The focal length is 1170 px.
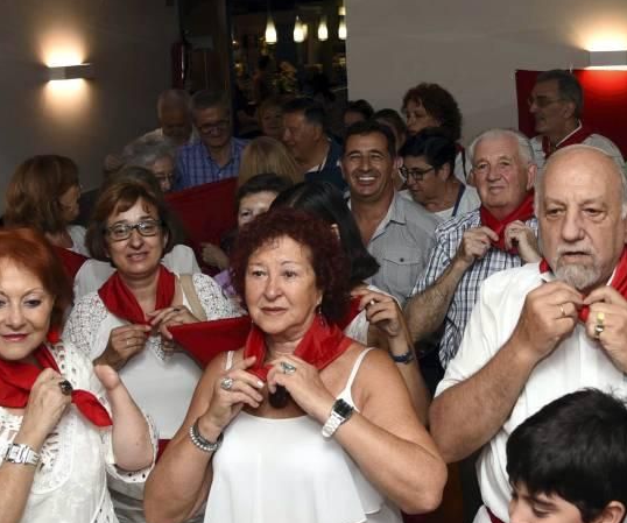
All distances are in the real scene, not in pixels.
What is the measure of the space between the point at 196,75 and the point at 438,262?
10098 mm

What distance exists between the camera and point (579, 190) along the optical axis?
2.67m

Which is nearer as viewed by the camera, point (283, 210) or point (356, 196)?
point (283, 210)

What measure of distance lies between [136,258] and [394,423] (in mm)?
1310

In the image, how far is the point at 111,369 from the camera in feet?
9.38

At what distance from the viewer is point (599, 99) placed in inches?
359

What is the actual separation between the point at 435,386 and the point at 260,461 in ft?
6.14

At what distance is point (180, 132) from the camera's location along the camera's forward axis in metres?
7.58

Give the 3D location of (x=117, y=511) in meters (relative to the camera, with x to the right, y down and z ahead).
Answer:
(-0.59, 0.75, 3.48)

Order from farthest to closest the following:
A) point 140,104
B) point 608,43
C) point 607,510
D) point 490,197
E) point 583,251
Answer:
point 140,104 > point 608,43 > point 490,197 > point 583,251 > point 607,510

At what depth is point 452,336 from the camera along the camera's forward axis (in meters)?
4.15

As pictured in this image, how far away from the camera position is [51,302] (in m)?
2.86

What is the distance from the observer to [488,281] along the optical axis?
2855mm

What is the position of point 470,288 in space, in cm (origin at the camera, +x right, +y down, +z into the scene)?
(54, 9, 404)

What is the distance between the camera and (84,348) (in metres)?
3.67

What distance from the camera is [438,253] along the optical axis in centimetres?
429

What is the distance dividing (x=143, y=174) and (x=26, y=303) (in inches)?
55.4

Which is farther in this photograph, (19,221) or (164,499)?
(19,221)

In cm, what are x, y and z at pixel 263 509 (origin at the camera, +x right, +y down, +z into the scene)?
(-11, 57, 268)

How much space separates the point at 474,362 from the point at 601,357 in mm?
313

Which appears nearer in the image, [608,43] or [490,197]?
[490,197]

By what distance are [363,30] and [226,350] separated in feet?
22.9

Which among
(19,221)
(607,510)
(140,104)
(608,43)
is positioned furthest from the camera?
(140,104)
